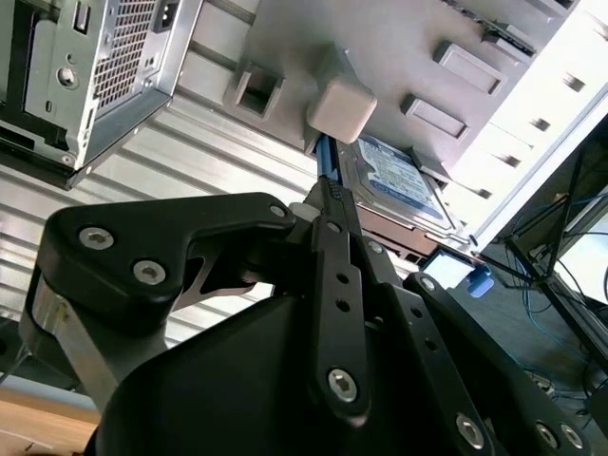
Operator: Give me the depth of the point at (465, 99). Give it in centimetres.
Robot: 31.9 centimetres
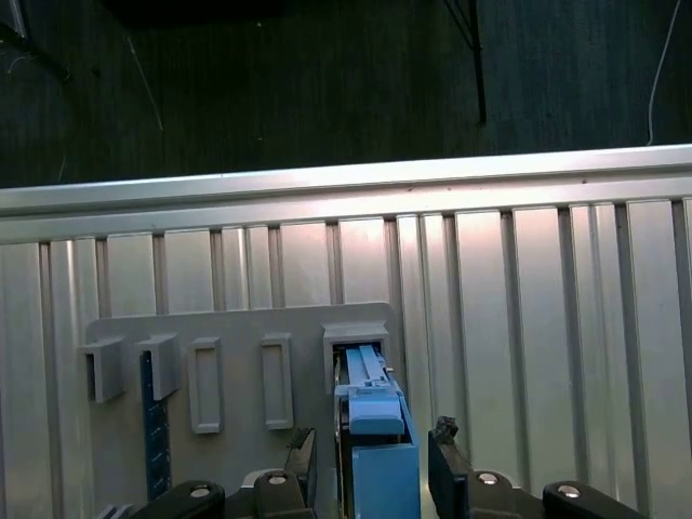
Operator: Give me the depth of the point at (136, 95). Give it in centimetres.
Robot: 110.7 centimetres
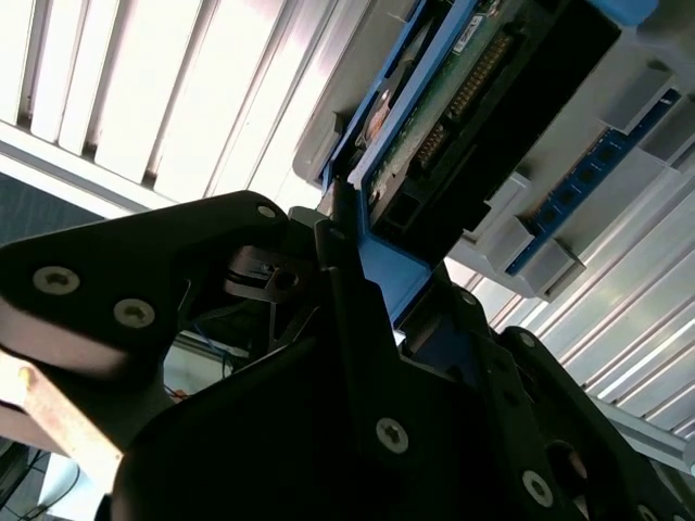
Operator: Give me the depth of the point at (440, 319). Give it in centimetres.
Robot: 11.8 centimetres
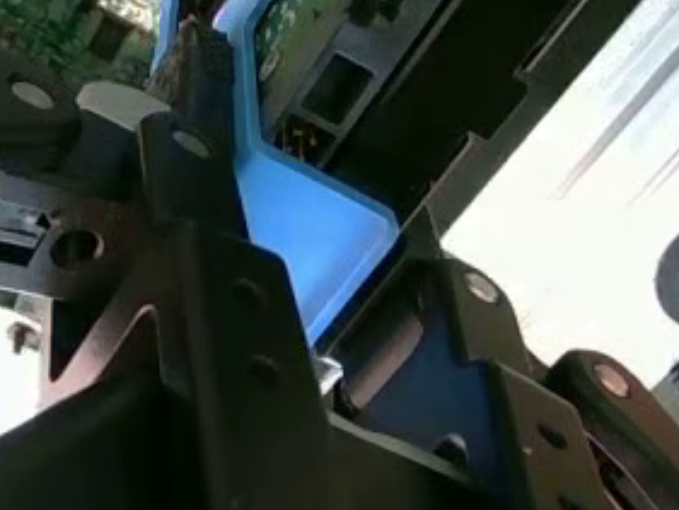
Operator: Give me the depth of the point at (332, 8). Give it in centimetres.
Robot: 13.6 centimetres
